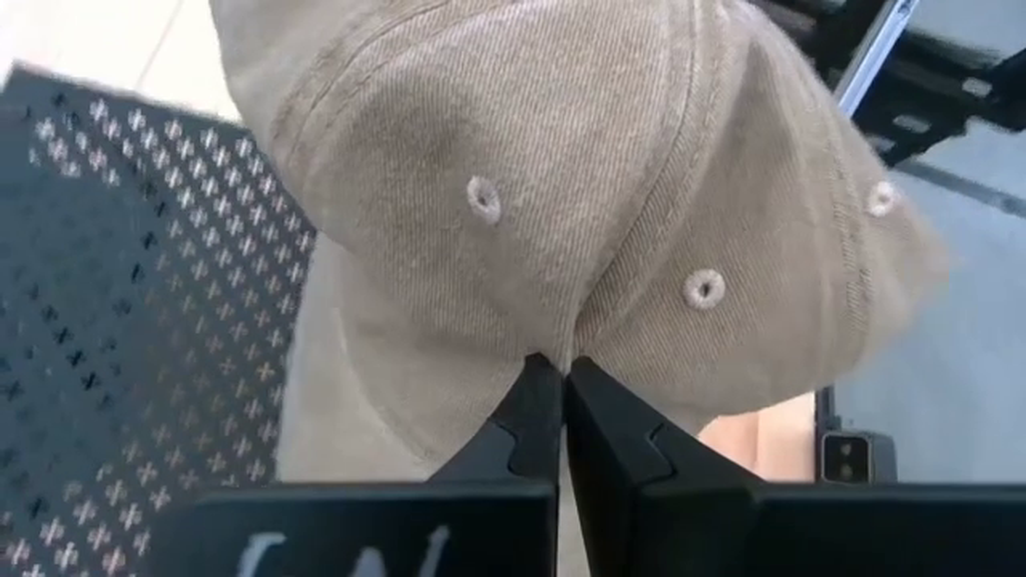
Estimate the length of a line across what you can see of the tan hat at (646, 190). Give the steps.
Actual span ≈ 12.3 cm
Endpoints: (321, 237), (875, 157)
Span in the image = √((875 − 321)² + (237 − 157)²) = 560 px
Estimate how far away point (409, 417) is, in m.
0.122
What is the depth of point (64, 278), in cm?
22.1
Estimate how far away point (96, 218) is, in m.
0.229
